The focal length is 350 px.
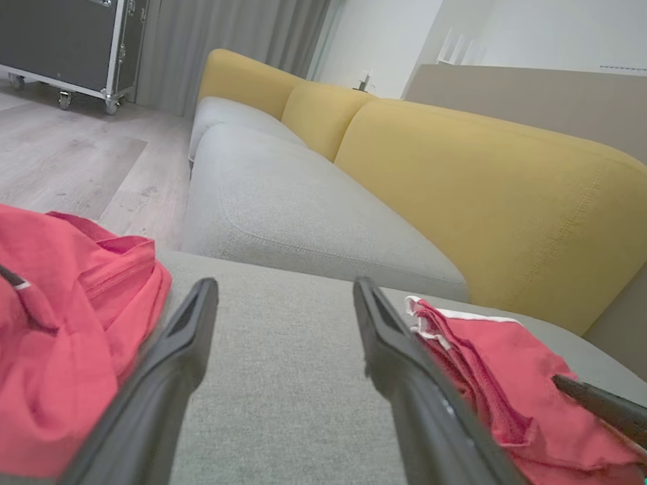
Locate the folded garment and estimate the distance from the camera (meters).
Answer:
(489, 372), 0.253 meters

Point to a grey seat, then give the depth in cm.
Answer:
(283, 204), 65.9 cm

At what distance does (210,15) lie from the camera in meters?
2.947

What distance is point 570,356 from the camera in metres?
0.474

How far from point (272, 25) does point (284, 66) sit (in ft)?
1.140

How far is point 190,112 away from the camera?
3192 mm

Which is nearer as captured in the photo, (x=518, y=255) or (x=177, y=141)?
(x=518, y=255)

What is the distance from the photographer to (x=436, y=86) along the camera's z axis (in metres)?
1.648

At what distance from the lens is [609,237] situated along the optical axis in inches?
28.16

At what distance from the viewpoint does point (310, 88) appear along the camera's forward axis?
2.181m

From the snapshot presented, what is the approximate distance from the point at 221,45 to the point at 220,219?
309.7cm

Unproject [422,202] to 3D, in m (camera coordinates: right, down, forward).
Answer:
(0.277, -0.111, 1.033)

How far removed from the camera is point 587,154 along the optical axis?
0.715 m

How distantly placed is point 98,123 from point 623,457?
2490mm

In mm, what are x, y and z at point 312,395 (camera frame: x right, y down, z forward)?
(-7, 98, 217)

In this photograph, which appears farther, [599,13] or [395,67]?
[395,67]

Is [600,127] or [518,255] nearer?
[518,255]

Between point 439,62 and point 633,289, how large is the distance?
1.392 metres

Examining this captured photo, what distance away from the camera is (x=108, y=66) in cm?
197.3
